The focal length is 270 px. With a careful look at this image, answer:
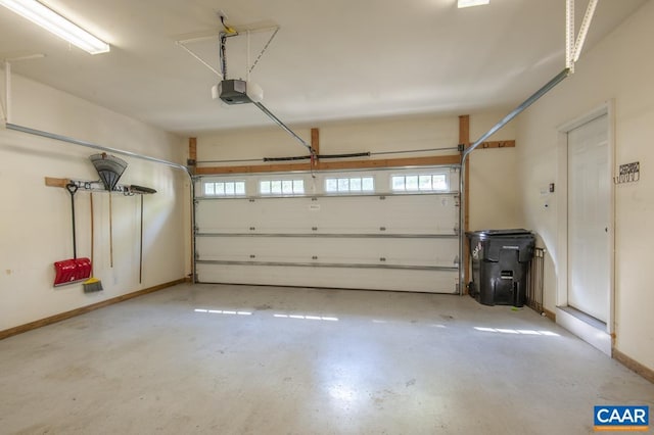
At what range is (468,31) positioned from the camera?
7.61 ft

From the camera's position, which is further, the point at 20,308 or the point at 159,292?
the point at 159,292

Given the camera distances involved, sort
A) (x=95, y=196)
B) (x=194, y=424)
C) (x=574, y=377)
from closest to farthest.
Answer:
1. (x=194, y=424)
2. (x=574, y=377)
3. (x=95, y=196)

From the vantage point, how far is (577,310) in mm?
2955

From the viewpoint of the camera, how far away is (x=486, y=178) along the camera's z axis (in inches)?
171

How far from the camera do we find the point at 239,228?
5.17 m

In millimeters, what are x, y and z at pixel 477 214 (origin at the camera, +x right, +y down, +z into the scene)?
(2407, -41, 4379)

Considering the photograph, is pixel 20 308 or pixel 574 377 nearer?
pixel 574 377

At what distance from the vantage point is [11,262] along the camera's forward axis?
293 cm

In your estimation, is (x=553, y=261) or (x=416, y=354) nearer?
(x=416, y=354)

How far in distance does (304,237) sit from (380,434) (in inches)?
140

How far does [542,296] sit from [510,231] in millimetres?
881

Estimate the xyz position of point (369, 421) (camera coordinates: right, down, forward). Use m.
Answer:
(0.26, 1.24, 1.67)

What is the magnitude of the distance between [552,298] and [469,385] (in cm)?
207

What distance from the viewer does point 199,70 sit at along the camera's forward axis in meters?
2.93

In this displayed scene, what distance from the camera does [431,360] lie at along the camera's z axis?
235cm

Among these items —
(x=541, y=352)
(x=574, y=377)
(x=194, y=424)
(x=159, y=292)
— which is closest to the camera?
(x=194, y=424)

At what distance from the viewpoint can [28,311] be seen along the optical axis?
305 centimetres

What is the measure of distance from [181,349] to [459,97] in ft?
14.4

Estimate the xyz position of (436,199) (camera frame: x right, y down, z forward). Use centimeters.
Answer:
(179, -29, 446)

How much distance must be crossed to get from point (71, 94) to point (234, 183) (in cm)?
246

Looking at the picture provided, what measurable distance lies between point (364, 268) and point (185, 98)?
3666mm

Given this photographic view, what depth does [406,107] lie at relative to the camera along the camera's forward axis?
4000mm
